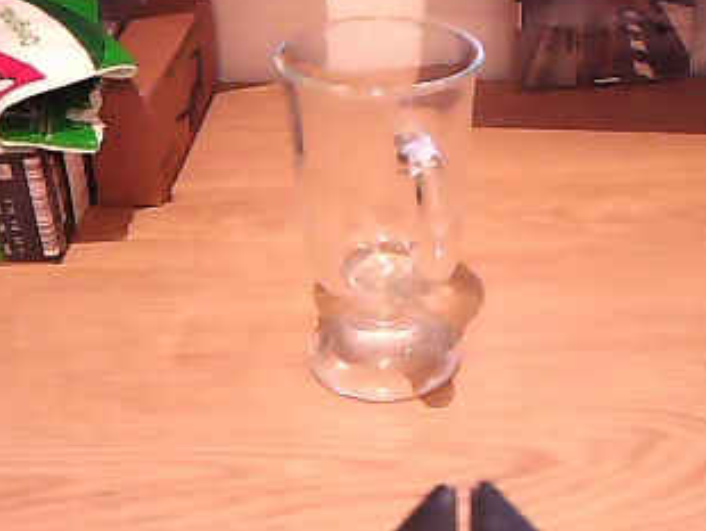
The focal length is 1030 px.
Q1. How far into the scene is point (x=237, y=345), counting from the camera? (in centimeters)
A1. 38

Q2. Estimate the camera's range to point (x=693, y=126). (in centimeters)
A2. 53

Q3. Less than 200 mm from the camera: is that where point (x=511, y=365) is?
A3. No

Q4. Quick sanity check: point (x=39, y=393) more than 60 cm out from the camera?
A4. No

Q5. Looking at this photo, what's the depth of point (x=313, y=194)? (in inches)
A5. 12

